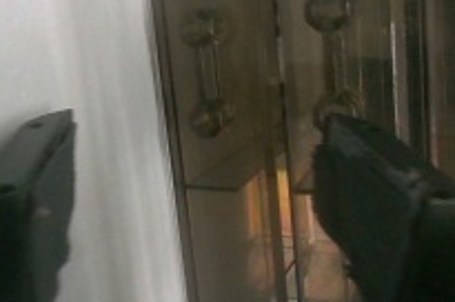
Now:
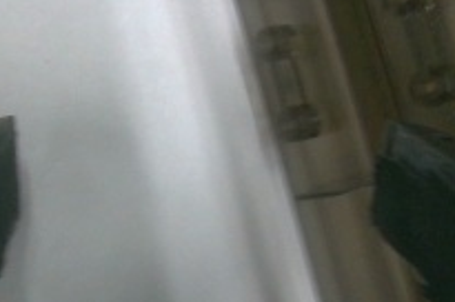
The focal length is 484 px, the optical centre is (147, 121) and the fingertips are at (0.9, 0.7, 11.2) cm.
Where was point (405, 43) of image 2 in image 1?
[318, 62]
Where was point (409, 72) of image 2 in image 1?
[314, 94]
